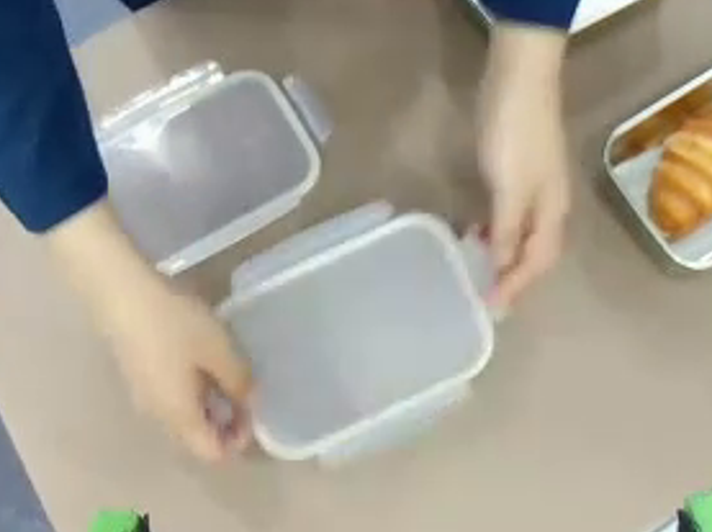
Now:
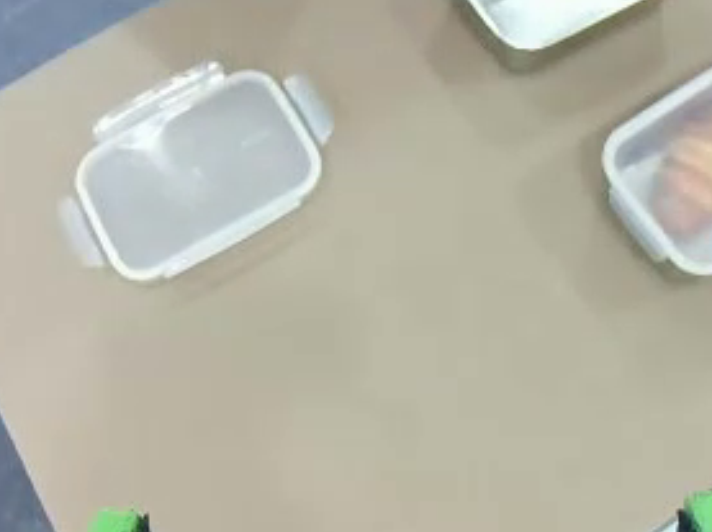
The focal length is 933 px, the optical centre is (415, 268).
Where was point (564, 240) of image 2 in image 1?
[563, 239]
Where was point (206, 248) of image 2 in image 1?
[206, 247]
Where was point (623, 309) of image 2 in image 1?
[622, 308]
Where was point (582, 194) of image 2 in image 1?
[580, 190]
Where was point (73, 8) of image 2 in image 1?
[72, 9]
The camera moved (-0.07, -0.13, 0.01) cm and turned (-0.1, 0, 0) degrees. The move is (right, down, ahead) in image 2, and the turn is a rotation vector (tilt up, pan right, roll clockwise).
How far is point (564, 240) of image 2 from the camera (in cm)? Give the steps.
Same point in image 1: (563, 239)
Lens distortion: small
Corrected for the turn = (563, 239) rotated by (0.1, 0, 0) degrees = (563, 237)
Parallax in y = 237 - 240 = -3 px, too small to triangulate
Depth by eye ≈ 72.4 cm
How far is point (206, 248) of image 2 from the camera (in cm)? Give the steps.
Same point in image 1: (206, 247)
Lens distortion: small
Corrected for the turn = (206, 247) rotated by (0.1, 0, 0) degrees = (206, 245)
Parallax in y = 245 - 248 = -3 px, too small to triangulate
Depth by eye ≈ 71.0 cm
